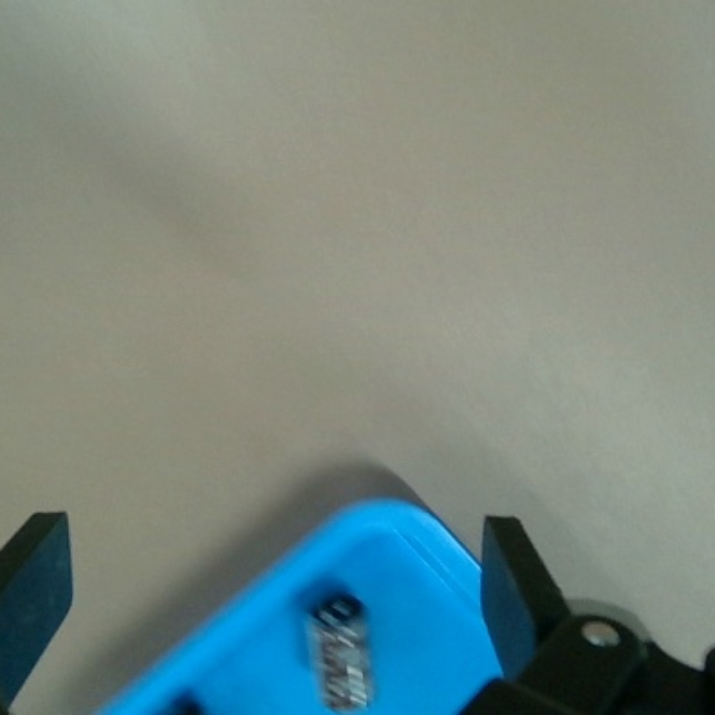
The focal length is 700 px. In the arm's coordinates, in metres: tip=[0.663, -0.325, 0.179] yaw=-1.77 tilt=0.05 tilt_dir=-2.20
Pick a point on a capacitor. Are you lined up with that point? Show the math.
Capacitor: pixel (342, 650)
Spot straight below the gripper: (281, 375)
Offset right in the image ≈ 0.026 m
Offset up in the image ≈ -0.126 m
Image right, in the arm's axes = (cos(yaw), sin(yaw)) = (cos(-1.77), sin(-1.77)) = (-0.198, -0.980)
Image up, in the arm's axes = (-sin(yaw), cos(yaw)) = (0.980, -0.198)
Move = offset right × image right + offset up × image up = 0.026 × (-0.198, -0.980) + (-0.126) × (0.980, -0.198) = (-0.129, -0.001) m
Target = tip + move = (0.663, -0.325) + (-0.129, -0.001) = (0.534, -0.326) m
Distance to move = √((-0.129)² + (-0.001)²) = 0.129 m
Lined up (within 0.02 m)? 0.129 ≥ 0.02, so no
